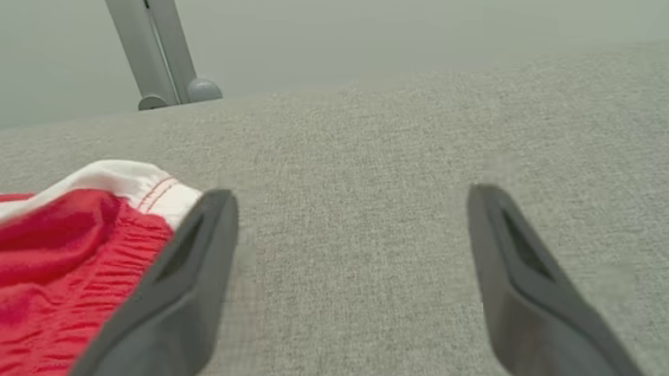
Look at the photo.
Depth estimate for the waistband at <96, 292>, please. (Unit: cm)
17.0
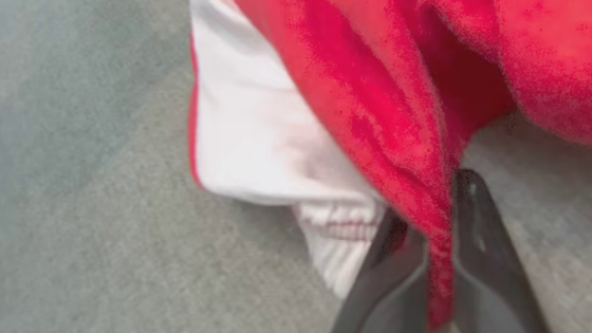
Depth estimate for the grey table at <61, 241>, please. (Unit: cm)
16.1
